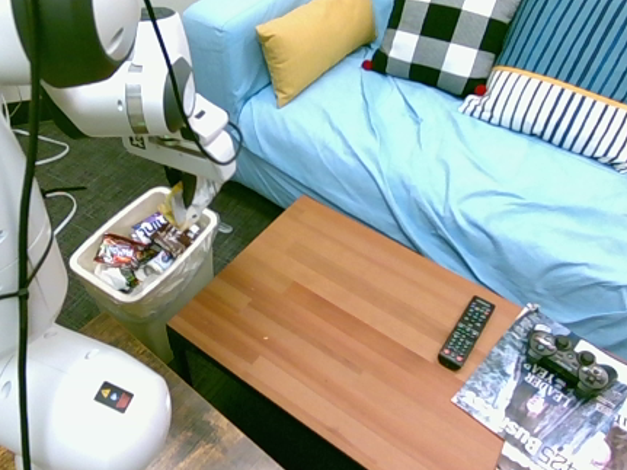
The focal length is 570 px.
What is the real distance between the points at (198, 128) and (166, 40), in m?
0.137
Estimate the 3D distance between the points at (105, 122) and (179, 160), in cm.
19.8
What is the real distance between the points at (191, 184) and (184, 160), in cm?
7.6
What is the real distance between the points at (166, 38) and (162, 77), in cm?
6.9
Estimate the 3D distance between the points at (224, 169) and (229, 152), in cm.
2.8
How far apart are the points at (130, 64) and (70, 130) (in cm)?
11.5
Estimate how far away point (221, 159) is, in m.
0.872
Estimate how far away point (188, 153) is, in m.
0.893
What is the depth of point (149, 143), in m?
0.926
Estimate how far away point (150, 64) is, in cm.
72.4
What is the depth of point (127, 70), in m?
0.724
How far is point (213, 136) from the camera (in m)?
0.849
